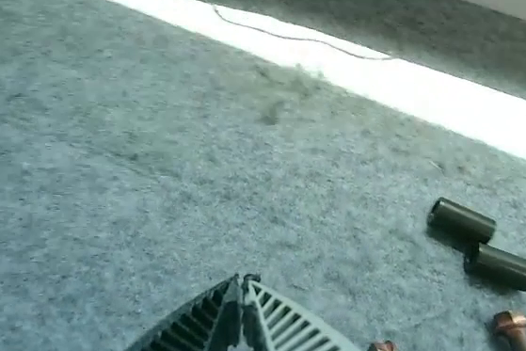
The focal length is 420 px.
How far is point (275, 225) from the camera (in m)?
0.247
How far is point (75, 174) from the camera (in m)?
0.249
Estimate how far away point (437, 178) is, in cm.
28.2
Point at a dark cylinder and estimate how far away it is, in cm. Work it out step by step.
Location: (486, 261)
Edges: (496, 281), (506, 252)
Apparent span = sqrt((506 - 496)^2 + (281 - 252)^2) = 31 px
Physical span ≈ 1.7 cm
Depth = focal length * physical span / apparent span = 420 * 1.7 / 31 = 23.0 cm
